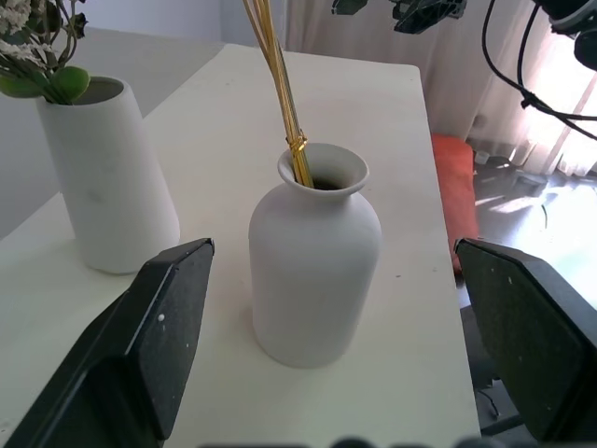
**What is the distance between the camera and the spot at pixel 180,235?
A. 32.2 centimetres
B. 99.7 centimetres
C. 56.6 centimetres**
A

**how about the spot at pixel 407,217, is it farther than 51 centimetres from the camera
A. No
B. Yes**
A

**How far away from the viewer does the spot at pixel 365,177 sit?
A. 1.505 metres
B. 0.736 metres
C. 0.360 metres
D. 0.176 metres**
D

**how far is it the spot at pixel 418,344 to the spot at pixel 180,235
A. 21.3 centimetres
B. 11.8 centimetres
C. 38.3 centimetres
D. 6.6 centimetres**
A

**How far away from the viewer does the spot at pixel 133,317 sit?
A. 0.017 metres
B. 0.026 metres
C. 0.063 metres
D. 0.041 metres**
C

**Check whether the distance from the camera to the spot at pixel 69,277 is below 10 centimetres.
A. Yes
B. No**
B

